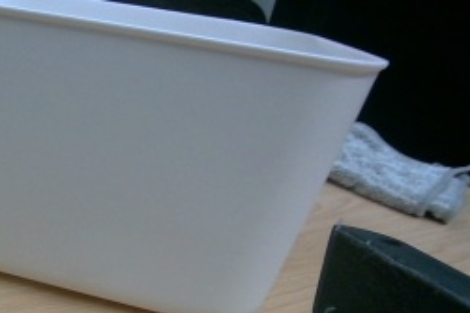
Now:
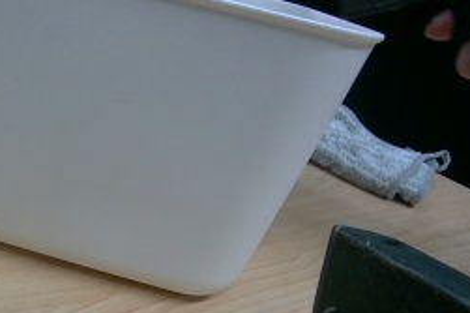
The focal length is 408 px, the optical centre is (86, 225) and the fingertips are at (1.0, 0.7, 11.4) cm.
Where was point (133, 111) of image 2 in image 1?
[143, 146]
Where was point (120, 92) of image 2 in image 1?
[129, 129]
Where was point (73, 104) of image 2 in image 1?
[85, 141]
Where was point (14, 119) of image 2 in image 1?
[29, 158]
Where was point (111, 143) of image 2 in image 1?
[123, 177]
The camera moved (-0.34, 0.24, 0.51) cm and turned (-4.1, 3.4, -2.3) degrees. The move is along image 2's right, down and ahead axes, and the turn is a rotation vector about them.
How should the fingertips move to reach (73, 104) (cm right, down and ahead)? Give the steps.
Match in image 1: (85, 141)
Lens distortion: small
With the camera's turn undone = (85, 141) rotated by (4.1, -3.4, 2.3) degrees = (65, 109)
Disparity in x = 65 − 73 = -8 px, too small to triangulate
Depth by eye ≈ 18.1 cm
Right of the camera = (x − centre x) × depth ÷ focal length = (73 − 86) × 18.1 ÷ 408 = -0.6 cm
Down from the camera = (y − centre y) × depth ÷ focal length = (104 − 225) × 18.1 ÷ 408 = -5.4 cm
Offset = (right, down, depth) − fingertips = (-0.6, -5.4, 18.1) − (1.0, 0.7, 11.4) = (-1.6, -6.1, 6.7) cm
If I closed now, would that point be between the fingertips? no
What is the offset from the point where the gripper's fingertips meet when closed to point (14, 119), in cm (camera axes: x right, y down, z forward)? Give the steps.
Match in image 1: (29, 158)
Lens distortion: small
With the camera's turn undone = (29, 158) rotated by (4.1, -3.4, 2.3) degrees = (6, 124)
Disparity in x = 6 − 14 = -8 px, too small to triangulate
Depth by eye ≈ 19.2 cm
Right of the camera = (x − centre x) × depth ÷ focal length = (14 − 86) × 19.2 ÷ 408 = -3.4 cm
Down from the camera = (y − centre y) × depth ÷ focal length = (119 − 225) × 19.2 ÷ 408 = -5.0 cm
Offset = (right, down, depth) − fingertips = (-3.4, -5.0, 19.2) − (1.0, 0.7, 11.4) = (-4.4, -5.7, 7.8) cm
If I closed now, would that point be between the fingertips? no
